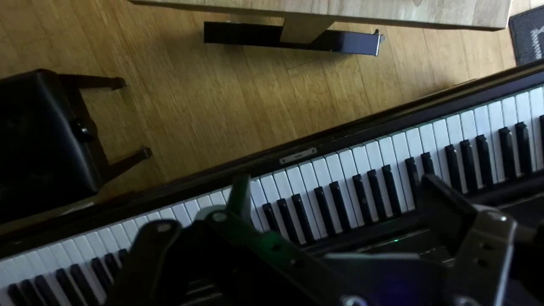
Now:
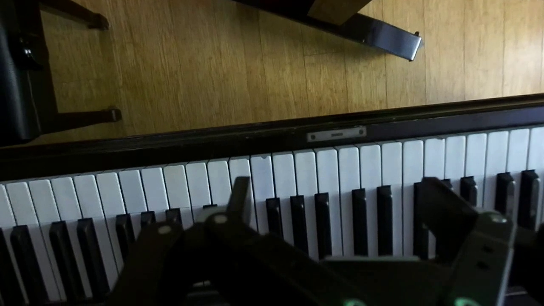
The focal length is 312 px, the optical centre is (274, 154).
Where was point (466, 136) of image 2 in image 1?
[377, 140]
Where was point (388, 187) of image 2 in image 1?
[336, 182]
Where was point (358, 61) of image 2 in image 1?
[334, 64]
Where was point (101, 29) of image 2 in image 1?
[121, 87]
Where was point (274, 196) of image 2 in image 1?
[267, 202]
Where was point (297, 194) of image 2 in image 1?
[280, 198]
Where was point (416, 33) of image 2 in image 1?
[376, 31]
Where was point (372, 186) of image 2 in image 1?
[326, 183]
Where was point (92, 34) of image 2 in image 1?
[115, 93]
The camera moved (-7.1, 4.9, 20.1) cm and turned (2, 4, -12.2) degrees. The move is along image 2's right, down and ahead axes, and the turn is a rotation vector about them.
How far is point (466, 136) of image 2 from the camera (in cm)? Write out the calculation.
In image 1: (377, 140)
Lens distortion: small
With the camera's turn undone = (377, 140) rotated by (-2, -4, 12.2) degrees = (353, 170)
Disparity in x = 353 - 466 = -113 px
Pixels from centre = 353 - 274 = 79 px
Depth = (focal length * move right - pixels from centre * move ahead) / disparity = (312 * (-7.1) - 79 * 20.1) / (-113) = (-2215.2 - 1587.9) / (-113) = -3803.1 / (-113) = 33.7 cm
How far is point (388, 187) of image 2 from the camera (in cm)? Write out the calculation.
In image 1: (336, 182)
Lens distortion: small
With the camera's turn undone = (336, 182) rotated by (-2, -4, 12.2) degrees = (306, 203)
Disparity in x = 306 - 388 = -82 px
Pixels from centre = 306 - 274 = 32 px
Depth = (focal length * move right - pixels from centre * move ahead) / disparity = (312 * (-7.1) - 32 * 20.1) / (-82) = (-2215.2 - 643.2) / (-82) = -2858.4 / (-82) = 34.9 cm
